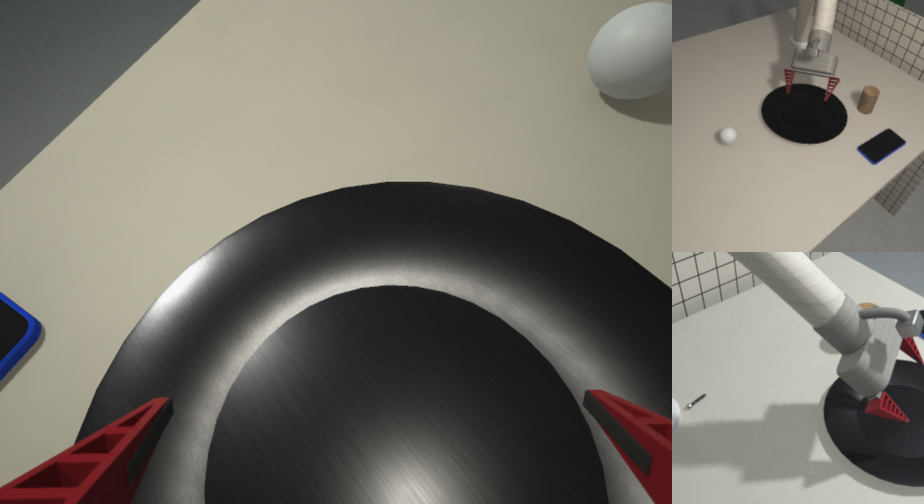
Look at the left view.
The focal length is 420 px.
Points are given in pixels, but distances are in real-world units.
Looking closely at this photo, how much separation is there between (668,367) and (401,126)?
0.607 ft

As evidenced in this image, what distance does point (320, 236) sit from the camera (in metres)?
0.221

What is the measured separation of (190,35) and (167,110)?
0.096m

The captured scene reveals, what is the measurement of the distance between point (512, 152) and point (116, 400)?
0.241 meters

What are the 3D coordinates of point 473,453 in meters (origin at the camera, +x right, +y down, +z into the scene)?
(0.054, 0.078, 0.165)

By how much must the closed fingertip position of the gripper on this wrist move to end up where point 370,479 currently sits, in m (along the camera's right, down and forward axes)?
(0.003, 0.049, 0.053)

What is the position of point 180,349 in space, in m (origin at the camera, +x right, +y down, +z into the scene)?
(-0.073, 0.046, 0.201)

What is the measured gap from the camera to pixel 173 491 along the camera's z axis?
172 millimetres

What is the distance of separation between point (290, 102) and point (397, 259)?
15.4cm

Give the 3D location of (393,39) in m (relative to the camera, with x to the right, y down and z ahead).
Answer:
(0.043, -0.160, 0.319)

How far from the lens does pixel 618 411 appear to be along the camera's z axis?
100 millimetres

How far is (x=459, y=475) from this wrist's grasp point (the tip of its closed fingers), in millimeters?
76

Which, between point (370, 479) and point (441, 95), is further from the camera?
point (441, 95)

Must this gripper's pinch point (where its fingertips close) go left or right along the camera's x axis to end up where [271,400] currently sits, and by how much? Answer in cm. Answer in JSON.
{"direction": "left", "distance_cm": 3.9}

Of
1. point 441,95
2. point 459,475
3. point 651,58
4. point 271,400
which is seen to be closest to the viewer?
point 459,475

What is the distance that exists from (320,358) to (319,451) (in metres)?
0.039

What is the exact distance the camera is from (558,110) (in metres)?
0.255

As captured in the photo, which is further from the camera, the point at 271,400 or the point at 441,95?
the point at 441,95

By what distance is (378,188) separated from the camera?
0.228 metres

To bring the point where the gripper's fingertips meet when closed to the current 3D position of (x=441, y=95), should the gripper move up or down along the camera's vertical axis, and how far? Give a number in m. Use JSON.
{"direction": "up", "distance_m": 0.143}

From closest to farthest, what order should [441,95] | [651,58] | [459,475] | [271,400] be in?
[459,475] → [271,400] → [651,58] → [441,95]

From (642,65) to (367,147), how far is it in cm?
14.9

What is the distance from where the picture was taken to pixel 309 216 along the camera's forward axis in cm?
22.7

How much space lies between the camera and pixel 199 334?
20.4 cm

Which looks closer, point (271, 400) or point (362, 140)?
point (271, 400)

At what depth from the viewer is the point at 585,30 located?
28.9 centimetres

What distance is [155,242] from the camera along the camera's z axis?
25.3 centimetres
